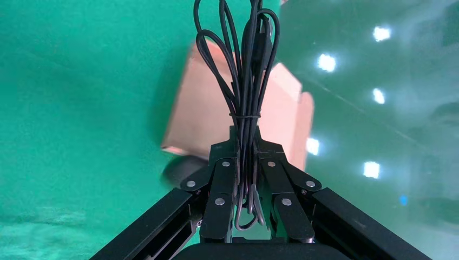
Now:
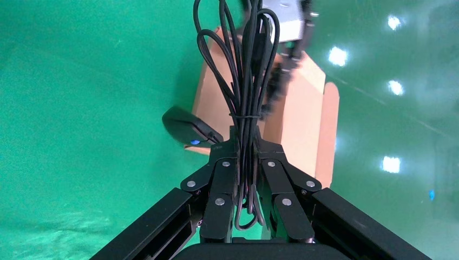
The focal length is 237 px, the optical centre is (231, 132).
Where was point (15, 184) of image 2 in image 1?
out of view
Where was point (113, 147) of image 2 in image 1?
[92, 145]
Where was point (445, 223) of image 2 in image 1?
[416, 228]
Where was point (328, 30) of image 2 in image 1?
[311, 38]
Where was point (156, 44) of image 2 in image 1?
[138, 47]
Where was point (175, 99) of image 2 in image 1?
[153, 103]
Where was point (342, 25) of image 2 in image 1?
[326, 35]
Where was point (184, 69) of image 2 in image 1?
[166, 72]
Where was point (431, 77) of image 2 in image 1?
[412, 87]
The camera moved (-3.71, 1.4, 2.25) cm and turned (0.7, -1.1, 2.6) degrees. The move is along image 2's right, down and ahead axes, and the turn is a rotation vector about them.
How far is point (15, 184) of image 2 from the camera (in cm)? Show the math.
Match in image 1: out of view, so can't triangulate
Depth ≈ 33.2 cm
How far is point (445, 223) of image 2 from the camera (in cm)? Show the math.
Match in image 1: (416, 228)
Lens distortion: small
Without the rotation = (416, 228) rotated by (-0.7, 1.1, -2.6) degrees = (429, 224)
Disparity in x = 429 - 445 = -16 px
Pixels from centre = 429 - 231 = 198 px
Depth = (focal length · move right - pixels from centre · move ahead) / disparity = (237 · (-3.71) - 198 · 2.25) / (-16) = (-879.27 - 445.5) / (-16) = -1324.77 / (-16) = 82.8 cm
